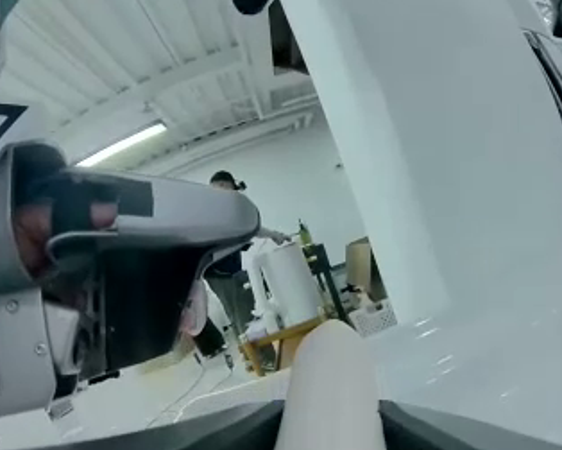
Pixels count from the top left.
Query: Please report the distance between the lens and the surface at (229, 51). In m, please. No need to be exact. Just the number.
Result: 2.4
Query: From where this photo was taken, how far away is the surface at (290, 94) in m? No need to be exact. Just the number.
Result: 3.2
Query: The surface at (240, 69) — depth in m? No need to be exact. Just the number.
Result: 2.5
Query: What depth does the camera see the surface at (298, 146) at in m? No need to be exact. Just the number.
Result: 3.7
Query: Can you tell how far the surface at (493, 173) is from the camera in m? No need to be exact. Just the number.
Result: 0.2
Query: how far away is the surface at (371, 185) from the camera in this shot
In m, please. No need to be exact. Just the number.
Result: 0.3
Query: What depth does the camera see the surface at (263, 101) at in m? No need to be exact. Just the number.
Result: 3.2
